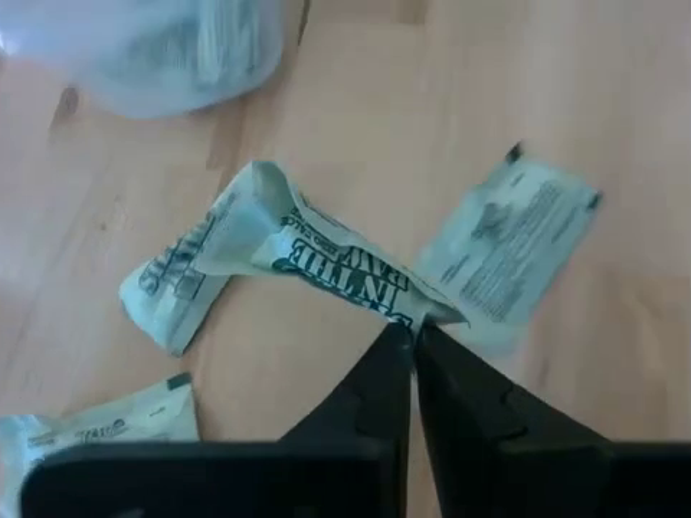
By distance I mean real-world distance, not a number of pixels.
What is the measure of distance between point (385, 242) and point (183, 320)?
0.214 feet

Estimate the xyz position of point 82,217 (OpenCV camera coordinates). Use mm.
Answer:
(-90, -14, 164)

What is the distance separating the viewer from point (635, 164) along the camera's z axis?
13.8 cm

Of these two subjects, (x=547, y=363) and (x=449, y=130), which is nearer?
(x=547, y=363)

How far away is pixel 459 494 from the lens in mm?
71

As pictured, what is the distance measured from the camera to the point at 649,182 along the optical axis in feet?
0.445

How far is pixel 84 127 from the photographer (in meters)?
0.174

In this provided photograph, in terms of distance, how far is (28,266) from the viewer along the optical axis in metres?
0.162

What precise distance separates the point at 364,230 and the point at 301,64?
6.7 cm

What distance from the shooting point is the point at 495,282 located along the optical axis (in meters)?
0.133

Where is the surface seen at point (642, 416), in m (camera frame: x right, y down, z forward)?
(0.080, 0.042, 0.119)

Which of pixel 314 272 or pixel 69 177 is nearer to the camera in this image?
pixel 314 272

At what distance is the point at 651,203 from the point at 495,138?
50mm

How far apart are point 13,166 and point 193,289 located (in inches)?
3.61

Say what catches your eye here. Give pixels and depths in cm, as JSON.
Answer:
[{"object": "crumpled sachet", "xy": [290, 259], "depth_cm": 11.7}]

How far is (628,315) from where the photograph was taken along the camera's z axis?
12.7 cm

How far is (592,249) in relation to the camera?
13.3 centimetres

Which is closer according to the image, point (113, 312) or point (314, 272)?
point (314, 272)
